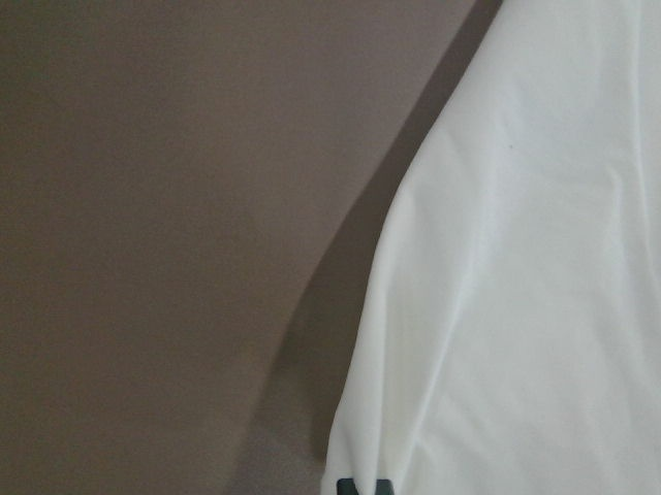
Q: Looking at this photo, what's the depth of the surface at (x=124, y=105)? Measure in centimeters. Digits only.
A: 16.9
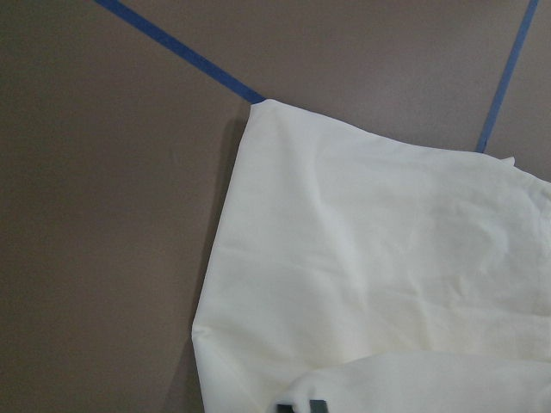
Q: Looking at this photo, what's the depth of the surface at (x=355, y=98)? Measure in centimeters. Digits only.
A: 33.9
